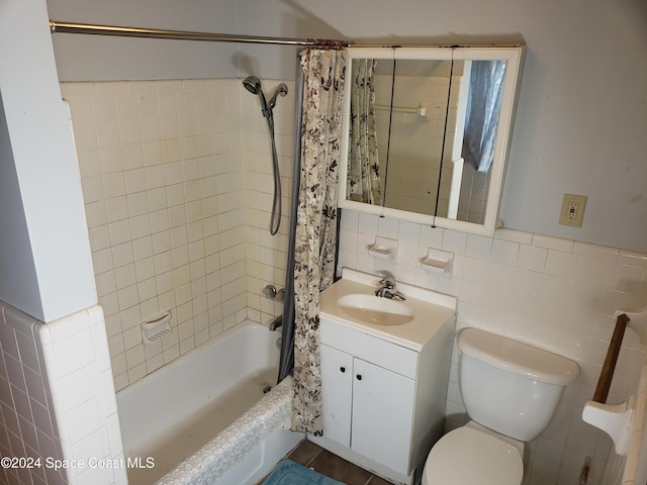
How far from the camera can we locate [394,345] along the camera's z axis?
6.39 feet

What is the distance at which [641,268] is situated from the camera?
67.4 inches

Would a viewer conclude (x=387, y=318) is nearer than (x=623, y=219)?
No

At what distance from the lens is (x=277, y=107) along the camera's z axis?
2420mm

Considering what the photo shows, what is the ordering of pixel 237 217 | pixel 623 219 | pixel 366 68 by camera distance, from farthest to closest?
pixel 237 217, pixel 366 68, pixel 623 219

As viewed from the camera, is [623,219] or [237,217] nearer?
[623,219]

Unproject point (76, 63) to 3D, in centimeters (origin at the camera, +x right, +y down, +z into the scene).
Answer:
(-93, -68, 182)

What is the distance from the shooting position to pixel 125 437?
228 cm

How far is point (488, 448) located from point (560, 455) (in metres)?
0.38

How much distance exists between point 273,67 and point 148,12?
0.61 meters

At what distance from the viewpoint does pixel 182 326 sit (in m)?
2.53

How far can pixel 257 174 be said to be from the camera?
103 inches

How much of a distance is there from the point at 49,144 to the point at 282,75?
1430 mm

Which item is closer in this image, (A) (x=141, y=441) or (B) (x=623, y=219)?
(B) (x=623, y=219)

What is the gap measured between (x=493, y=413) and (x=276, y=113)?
1.71 metres

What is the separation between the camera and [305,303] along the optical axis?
2.11m

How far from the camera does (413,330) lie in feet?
6.51

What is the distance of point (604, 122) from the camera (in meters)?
1.67

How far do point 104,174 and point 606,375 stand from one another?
190cm

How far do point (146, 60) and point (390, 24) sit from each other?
104 cm

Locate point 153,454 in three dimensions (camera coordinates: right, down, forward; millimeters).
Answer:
(-804, 1000, 2281)

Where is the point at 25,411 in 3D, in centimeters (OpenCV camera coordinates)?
(-85, 48, 138)

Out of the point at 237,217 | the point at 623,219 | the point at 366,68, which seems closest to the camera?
the point at 623,219
